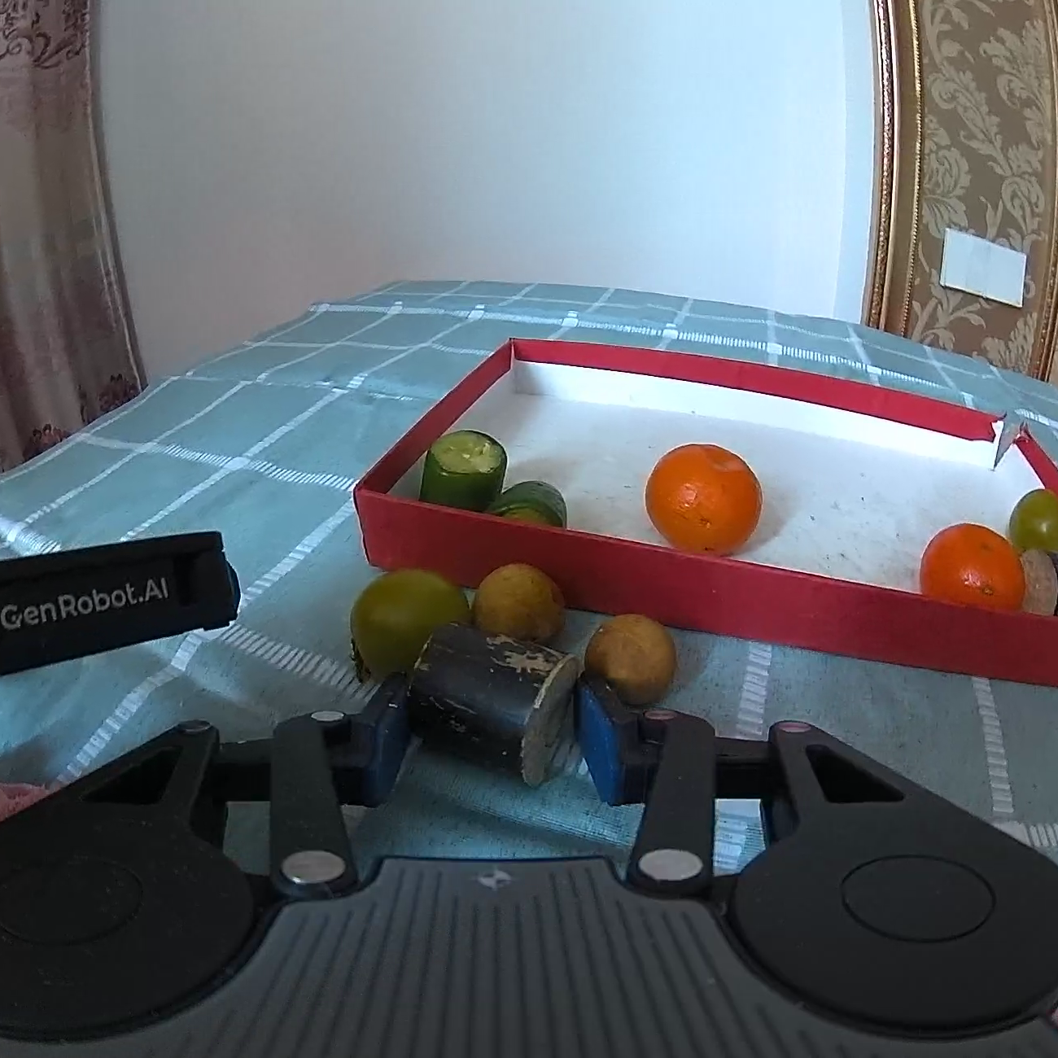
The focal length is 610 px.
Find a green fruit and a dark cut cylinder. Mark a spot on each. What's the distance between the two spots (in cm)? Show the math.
Green fruit: at (404, 618), depth ≈ 16.5 cm
Dark cut cylinder: at (490, 701), depth ≈ 13.4 cm
Gap across the image ≈ 2.8 cm
Depth gap = 16.5 - 13.4 = 3.1 cm
Straight-line distance = √(gap across the image² + depth gap²) = √(2.8² + 3.1²) = 4.2 cm
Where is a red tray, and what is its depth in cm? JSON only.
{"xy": [742, 604], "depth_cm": 18.0}
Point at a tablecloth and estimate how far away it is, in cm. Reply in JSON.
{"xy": [240, 456], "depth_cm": 32.1}
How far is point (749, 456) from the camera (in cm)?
29.1
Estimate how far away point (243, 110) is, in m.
0.72
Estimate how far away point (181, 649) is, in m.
0.20
